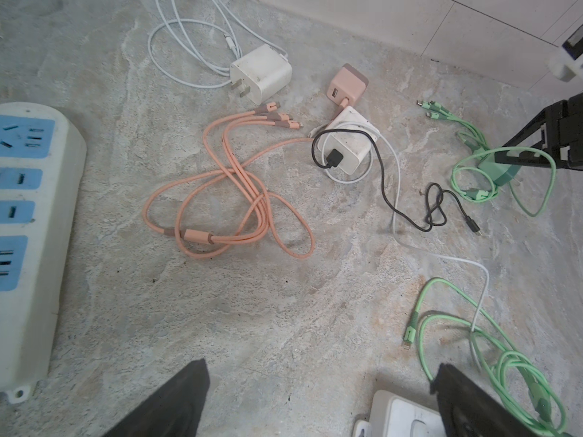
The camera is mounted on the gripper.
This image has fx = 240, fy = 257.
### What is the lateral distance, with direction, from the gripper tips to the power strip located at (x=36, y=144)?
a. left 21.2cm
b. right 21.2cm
a

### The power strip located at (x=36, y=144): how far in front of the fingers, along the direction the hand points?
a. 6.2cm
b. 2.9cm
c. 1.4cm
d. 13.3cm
d

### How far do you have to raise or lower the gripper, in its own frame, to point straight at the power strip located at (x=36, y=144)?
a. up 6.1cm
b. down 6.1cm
a

